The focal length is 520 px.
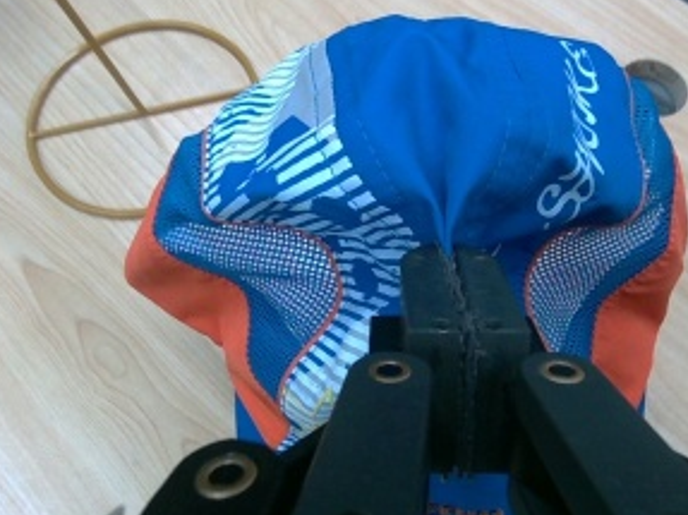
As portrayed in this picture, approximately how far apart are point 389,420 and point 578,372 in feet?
0.09

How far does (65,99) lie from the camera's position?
384 millimetres

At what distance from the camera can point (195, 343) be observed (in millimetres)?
314

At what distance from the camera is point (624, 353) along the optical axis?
150 millimetres

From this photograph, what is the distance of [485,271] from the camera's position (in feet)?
0.32

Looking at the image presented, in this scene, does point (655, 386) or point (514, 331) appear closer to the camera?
point (514, 331)

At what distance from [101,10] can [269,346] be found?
1.225ft

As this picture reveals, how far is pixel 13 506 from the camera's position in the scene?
292 mm

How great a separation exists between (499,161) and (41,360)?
11.98 inches

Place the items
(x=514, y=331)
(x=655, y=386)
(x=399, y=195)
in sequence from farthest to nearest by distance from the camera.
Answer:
(x=655, y=386)
(x=399, y=195)
(x=514, y=331)

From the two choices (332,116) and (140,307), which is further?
(140,307)

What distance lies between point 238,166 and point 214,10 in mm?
321

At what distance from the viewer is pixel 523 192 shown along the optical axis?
0.12m

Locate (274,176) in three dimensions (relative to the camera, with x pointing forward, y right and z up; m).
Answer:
(0.127, -0.016, 0.019)

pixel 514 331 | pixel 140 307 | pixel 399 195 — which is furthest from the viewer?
pixel 140 307

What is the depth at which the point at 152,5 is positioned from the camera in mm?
410

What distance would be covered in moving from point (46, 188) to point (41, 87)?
82 millimetres

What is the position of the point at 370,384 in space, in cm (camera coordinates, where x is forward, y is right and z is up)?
(6.8, 0.4, -1.7)

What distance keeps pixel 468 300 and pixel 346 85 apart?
73 millimetres

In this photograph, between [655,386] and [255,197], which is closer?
[255,197]

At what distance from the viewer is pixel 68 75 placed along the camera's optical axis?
0.39 m

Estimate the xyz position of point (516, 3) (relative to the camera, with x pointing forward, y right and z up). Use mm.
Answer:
(385, 133, 195)

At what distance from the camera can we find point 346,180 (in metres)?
0.12
